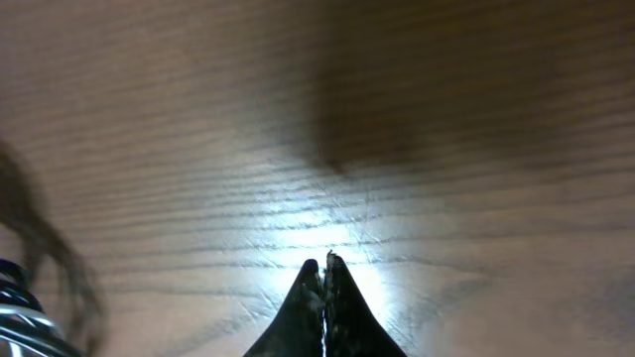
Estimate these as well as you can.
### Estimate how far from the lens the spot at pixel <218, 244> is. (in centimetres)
14.4 cm

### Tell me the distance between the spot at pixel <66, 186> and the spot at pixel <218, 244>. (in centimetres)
7.5 cm

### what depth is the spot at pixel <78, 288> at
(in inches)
6.3 in

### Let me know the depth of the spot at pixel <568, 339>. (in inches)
5.3 in

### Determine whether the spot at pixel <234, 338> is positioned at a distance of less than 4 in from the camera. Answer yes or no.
No

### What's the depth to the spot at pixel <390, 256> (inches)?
5.3 in

